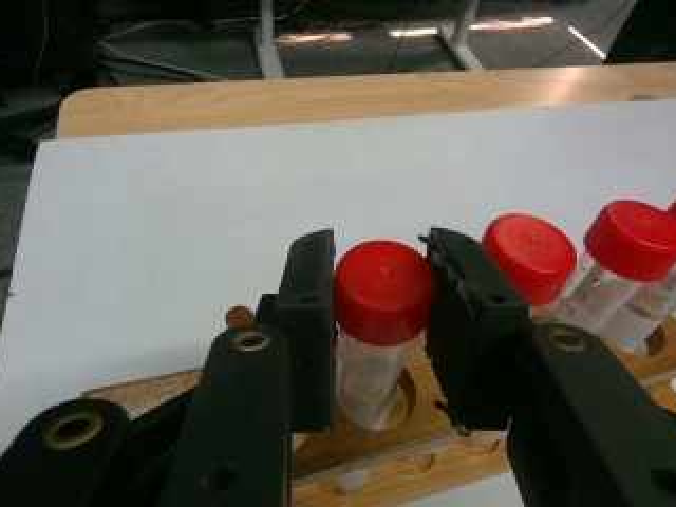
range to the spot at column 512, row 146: 35.7 cm
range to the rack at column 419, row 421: 12.4 cm
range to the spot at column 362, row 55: 169.2 cm
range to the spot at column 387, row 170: 32.1 cm
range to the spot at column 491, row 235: 9.2 cm
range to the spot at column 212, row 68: 154.4 cm
